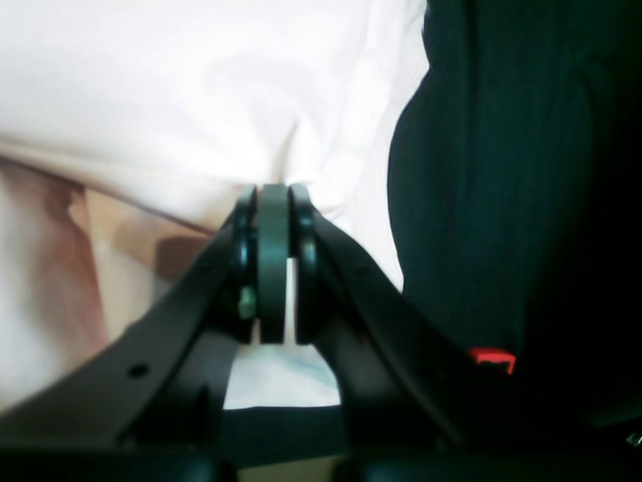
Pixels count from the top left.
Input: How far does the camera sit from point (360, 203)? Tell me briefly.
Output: Maybe 0.180m.
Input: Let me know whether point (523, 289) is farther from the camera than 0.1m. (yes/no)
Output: yes
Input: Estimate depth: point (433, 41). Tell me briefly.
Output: The camera is 0.178m from point (433, 41).
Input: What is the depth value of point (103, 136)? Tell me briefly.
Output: The depth is 0.117m.
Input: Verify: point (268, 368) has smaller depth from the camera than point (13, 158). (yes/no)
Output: no
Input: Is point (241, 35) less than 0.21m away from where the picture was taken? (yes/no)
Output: yes
